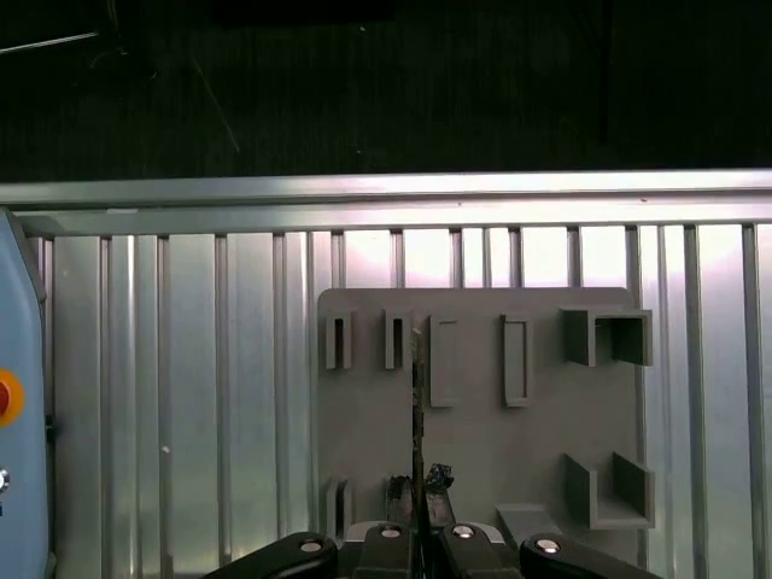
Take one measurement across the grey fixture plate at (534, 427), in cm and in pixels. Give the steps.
Actual size ≈ 21.4 cm
Edge pixels: (317, 424), (642, 424)
Size in pixels = 642 − 317 = 325 px
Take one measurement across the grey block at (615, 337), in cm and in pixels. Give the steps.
Actual size ≈ 5.0 cm
Edge pixels: (563, 337), (651, 337)
Size in pixels = 651 − 563 = 88 px
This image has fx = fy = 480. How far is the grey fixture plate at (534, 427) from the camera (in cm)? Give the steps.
Depth = focal length × actual size / size in pixels = 480 × 21.4 / 325 = 31.6 cm
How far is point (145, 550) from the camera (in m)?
0.318
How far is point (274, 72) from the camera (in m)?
1.109
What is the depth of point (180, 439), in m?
0.318
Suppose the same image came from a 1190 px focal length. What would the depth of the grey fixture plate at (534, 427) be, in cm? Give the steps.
Depth = focal length × actual size / size in pixels = 1190 × 21.4 / 325 = 78.4 cm
